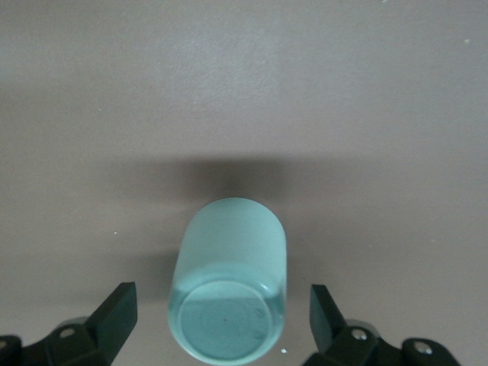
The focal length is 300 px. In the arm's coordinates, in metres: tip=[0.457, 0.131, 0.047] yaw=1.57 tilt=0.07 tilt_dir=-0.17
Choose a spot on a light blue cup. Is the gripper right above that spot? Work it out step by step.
Light blue cup: at (226, 314)
Spot straight below the gripper: (226, 291)
Offset right in the picture ≈ 0.002 m
Offset up in the picture ≈ 0.008 m (measured parallel to the ground, though from here the point appears below the landing spot)
Picture right, in the arm's axes = (cos(yaw), sin(yaw)) = (cos(1.57), sin(1.57)) = (0.001, 1.000)
Picture up, in the arm's axes = (-sin(yaw), cos(yaw)) = (-1.000, 0.001)
Move = offset right * picture right + offset up * picture up = 0.002 * (0.001, 1.000) + 0.008 * (-1.000, 0.001) = (-0.008, 0.002) m
Target = tip + move = (0.457, 0.131) + (-0.008, 0.002) = (0.449, 0.133) m
Distance to move = sqrt((-0.008)^2 + 0.002^2) = 0.008 m
Lined up (within 0.02 m)? 0.008 < 0.02, so yes
